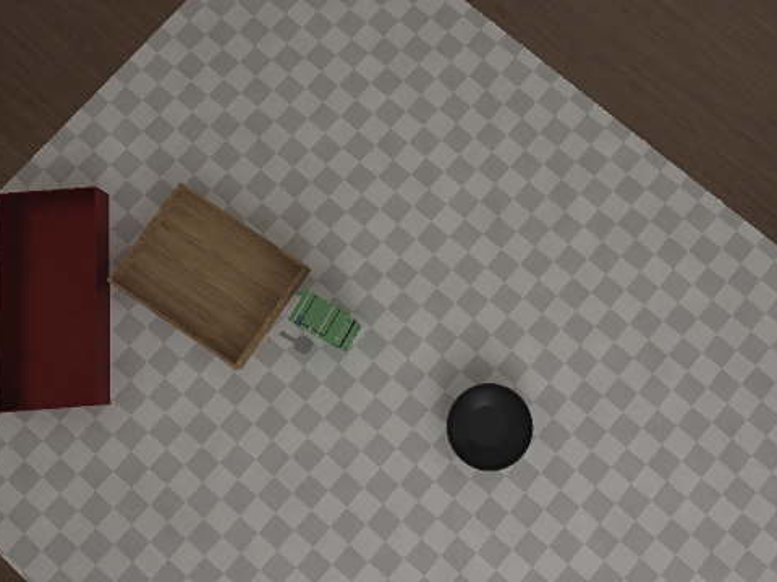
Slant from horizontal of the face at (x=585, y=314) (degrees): 0
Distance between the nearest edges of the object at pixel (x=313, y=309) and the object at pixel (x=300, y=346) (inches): 0.4
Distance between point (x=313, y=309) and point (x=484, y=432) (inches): 12.6
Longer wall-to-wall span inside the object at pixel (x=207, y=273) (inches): 8.9
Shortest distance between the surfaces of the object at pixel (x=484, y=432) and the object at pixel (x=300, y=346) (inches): 8.9
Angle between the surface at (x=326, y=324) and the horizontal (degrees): 0
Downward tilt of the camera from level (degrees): 81
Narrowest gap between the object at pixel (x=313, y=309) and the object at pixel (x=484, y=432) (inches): 6.9
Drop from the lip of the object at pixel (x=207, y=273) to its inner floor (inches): 1.0
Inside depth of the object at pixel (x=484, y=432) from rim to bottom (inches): 1.1
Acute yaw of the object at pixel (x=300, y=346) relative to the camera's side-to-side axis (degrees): 28
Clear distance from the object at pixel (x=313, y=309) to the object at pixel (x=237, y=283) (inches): 1.7
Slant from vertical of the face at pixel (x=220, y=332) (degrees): 90
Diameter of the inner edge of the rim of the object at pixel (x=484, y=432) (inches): 4.7
